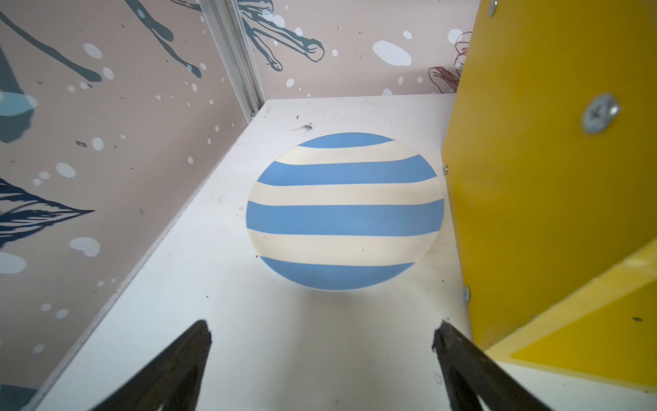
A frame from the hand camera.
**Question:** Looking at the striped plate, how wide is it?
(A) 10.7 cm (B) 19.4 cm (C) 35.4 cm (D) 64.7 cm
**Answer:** B

